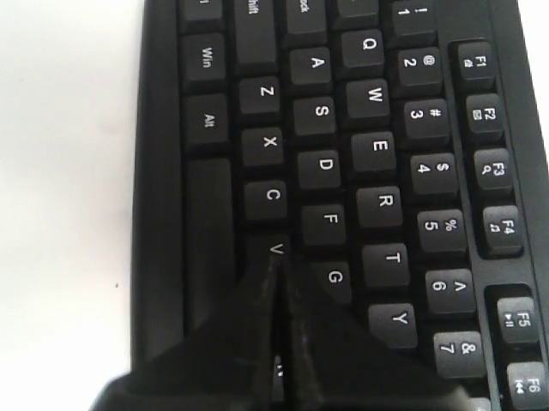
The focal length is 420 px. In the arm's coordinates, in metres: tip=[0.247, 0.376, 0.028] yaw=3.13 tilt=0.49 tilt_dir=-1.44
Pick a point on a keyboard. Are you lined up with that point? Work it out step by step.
Keyboard: at (357, 136)
Spot straight below the gripper: (281, 297)
Error right in the image ≈ 0.025 m
Error up in the image ≈ 0.054 m
Image right, in the arm's axes = (cos(yaw), sin(yaw)) = (cos(3.13), sin(3.13)) = (-1.000, 0.012)
Image up, in the arm's axes = (-sin(yaw), cos(yaw)) = (-0.012, -1.000)
Move = error right × image right + error up × image up = 0.025 × (-1.000, 0.012) + 0.054 × (-0.012, -1.000) = (-0.026, -0.054) m
Goal = tip + move = (0.247, 0.376) + (-0.026, -0.054) = (0.221, 0.322) m
Distance to move = √((-0.026)² + (-0.054)²) = 0.060 m
Lined up (within 0.02 m)? 0.060 ≥ 0.02, so no
